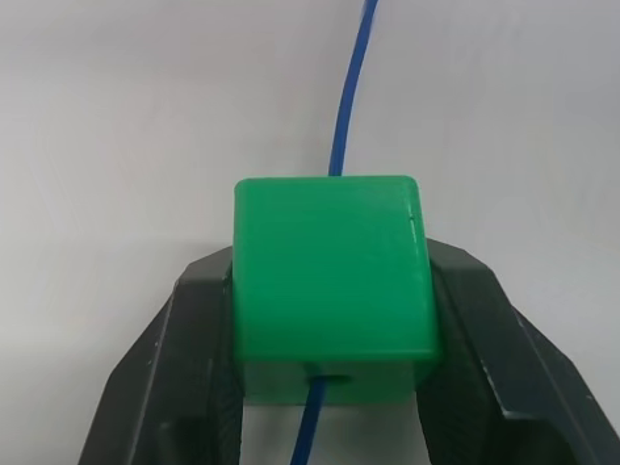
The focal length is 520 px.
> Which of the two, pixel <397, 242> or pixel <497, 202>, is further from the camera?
pixel <497, 202>
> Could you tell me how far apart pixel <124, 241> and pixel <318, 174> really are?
0.044 m
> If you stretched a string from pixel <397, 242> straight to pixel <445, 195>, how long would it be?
0.039 m
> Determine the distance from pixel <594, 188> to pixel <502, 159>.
0.020 m
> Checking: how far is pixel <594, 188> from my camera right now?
0.112 m
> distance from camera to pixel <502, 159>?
0.114 m
